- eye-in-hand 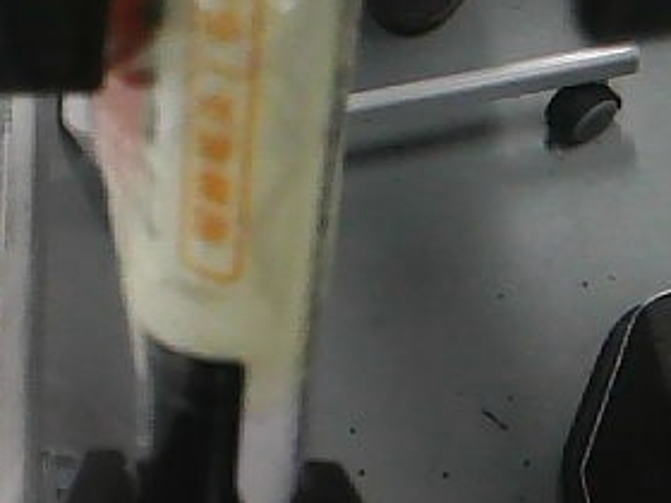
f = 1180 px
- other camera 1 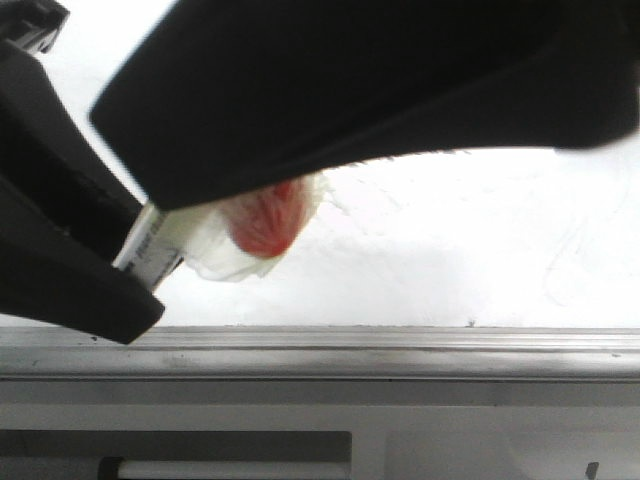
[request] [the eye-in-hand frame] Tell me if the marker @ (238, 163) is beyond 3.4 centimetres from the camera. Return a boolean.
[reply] true
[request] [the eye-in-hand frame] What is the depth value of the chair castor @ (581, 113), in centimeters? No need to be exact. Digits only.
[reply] 109
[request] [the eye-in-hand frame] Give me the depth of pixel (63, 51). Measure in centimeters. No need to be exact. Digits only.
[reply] 8
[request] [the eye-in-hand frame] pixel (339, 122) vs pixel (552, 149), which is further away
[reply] pixel (552, 149)
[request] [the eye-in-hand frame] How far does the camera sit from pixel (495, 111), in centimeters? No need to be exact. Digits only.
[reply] 114
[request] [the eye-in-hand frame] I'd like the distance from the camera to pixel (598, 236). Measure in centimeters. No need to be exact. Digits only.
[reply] 109
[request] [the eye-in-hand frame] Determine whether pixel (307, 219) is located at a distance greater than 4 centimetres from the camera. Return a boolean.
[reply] true
